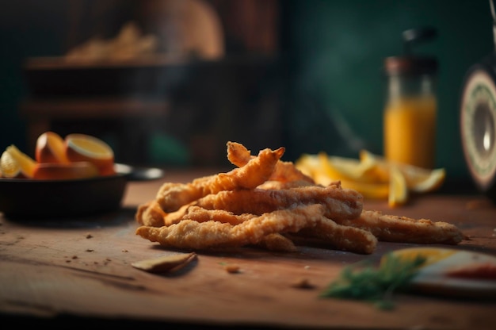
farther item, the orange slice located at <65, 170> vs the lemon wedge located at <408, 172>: the lemon wedge
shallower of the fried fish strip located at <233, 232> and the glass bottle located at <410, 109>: the fried fish strip
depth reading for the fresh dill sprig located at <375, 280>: 17.9 in
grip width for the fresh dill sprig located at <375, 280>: 1.0 in
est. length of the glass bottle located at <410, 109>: 5.5 in
